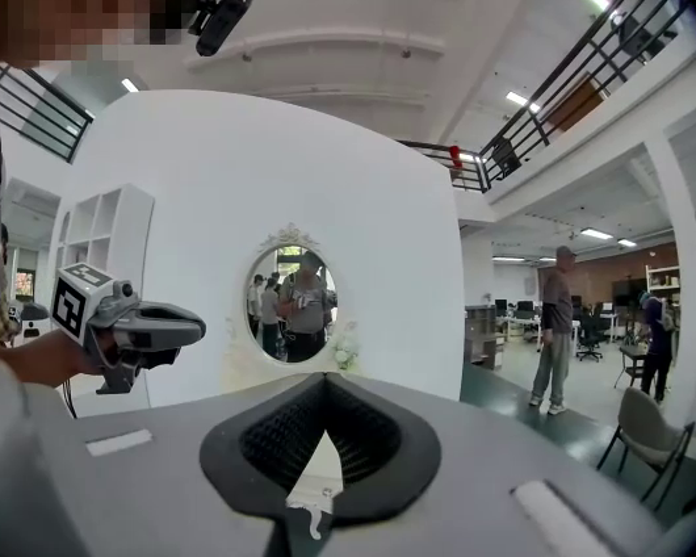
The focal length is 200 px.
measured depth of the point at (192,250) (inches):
35.9
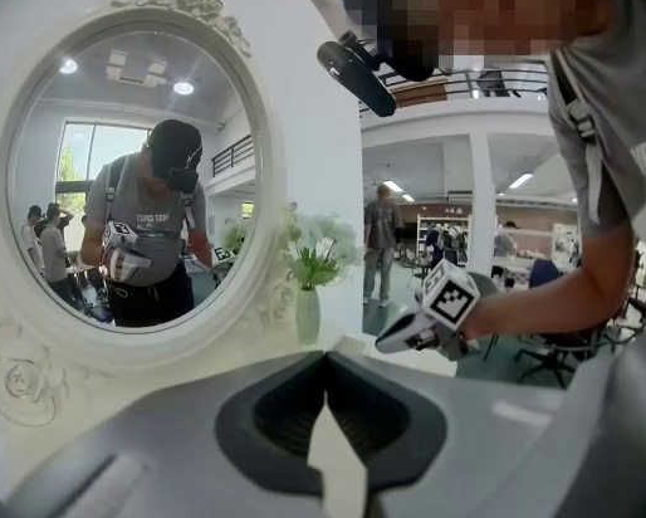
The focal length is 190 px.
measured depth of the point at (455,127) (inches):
71.5
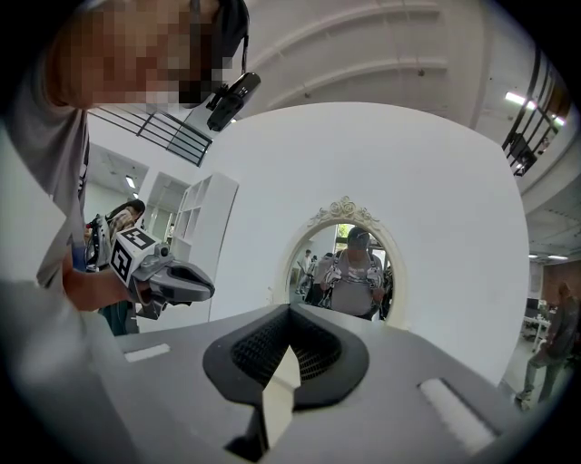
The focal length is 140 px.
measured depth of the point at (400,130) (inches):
20.1
